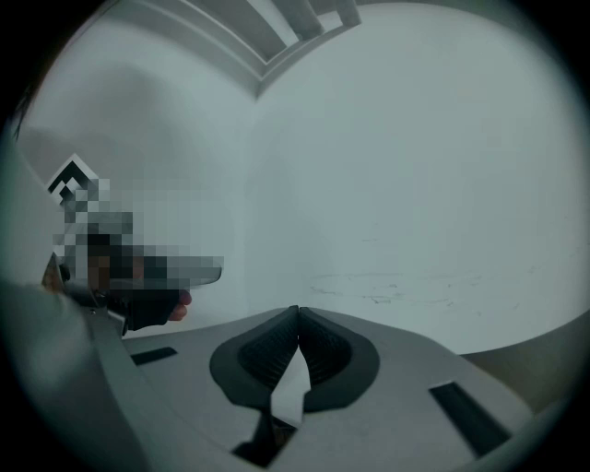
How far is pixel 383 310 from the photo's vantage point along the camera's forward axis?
0.814ft

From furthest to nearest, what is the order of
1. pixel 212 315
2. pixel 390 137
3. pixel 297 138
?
pixel 212 315 → pixel 297 138 → pixel 390 137

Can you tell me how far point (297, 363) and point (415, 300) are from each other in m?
0.379

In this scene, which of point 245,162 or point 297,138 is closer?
point 297,138

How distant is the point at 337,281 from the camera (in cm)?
30.0

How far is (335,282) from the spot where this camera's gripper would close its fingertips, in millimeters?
225

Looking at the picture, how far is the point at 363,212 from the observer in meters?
0.274

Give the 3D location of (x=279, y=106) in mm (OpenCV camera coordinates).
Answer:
(-60, -470, 396)

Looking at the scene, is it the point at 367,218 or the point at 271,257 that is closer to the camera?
the point at 367,218

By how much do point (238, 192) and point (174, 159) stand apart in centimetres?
23.4

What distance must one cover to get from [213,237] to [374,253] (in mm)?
467

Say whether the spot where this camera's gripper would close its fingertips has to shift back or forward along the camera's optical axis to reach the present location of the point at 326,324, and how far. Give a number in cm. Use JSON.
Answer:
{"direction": "back", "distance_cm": 3.0}

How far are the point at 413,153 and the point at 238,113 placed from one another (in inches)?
24.06

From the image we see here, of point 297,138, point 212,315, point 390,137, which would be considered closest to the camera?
point 390,137

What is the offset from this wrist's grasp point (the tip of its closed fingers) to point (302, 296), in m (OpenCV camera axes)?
(0.024, 0.103, 0.236)

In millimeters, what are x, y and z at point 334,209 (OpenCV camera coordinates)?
(86, -59, 306)

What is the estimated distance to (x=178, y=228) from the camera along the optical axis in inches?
13.75

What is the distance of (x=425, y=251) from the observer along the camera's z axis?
8.34 inches

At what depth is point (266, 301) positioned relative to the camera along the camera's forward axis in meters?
0.402

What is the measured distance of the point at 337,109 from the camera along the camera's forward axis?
0.296 meters

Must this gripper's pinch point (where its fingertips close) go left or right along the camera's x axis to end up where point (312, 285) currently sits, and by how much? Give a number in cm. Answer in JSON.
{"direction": "right", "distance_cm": 4.8}

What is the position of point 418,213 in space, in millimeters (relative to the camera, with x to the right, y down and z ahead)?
(238, -44, 220)

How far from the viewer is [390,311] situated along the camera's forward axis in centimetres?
24.0

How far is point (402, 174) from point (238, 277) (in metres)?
0.547

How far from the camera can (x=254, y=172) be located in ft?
1.429

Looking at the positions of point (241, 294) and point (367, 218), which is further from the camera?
point (241, 294)

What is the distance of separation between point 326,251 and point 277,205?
0.620 ft
